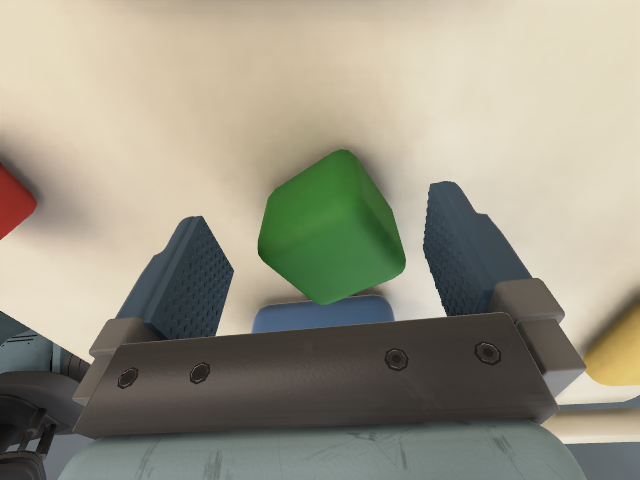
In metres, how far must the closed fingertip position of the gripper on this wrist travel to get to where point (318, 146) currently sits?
0.053

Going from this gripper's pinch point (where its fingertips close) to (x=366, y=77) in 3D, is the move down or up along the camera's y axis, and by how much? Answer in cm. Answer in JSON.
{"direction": "up", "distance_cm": 7.1}

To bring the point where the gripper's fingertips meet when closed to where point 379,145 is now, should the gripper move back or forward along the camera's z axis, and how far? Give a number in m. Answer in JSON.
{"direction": "forward", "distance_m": 0.023}

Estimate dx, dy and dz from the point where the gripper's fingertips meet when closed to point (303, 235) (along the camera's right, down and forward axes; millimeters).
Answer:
(-6, 1, -6)

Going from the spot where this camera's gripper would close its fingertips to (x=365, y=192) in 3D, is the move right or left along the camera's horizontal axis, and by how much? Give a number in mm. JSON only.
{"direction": "right", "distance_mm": 21}

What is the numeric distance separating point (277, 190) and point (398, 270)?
0.078 m

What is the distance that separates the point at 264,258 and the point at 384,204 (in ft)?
0.231

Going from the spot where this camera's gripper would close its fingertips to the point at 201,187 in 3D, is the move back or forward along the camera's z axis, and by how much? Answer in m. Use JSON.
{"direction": "forward", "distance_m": 0.042}

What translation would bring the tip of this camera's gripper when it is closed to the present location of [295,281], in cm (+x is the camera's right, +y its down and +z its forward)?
(-1.2, 2.4, 1.5)

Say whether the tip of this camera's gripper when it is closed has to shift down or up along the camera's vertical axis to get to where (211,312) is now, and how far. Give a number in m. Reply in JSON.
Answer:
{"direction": "down", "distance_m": 0.034}

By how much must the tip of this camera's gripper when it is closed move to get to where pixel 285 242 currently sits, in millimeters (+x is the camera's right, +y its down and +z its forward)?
(-15, 4, -2)

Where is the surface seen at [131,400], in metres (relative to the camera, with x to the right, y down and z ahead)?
(-0.041, 0.035, 0.062)

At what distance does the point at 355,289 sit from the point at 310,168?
0.223 feet

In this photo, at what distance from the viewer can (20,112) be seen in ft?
0.471

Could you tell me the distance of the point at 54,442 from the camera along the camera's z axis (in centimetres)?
231.0

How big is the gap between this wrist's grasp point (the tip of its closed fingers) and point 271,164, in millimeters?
57

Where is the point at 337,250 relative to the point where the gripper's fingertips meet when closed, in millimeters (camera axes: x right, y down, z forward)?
(9, 8, -1)

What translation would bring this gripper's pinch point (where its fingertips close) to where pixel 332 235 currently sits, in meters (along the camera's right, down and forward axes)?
(0.006, 0.001, -0.008)

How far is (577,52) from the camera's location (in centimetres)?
12.4

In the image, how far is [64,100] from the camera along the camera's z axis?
139 mm
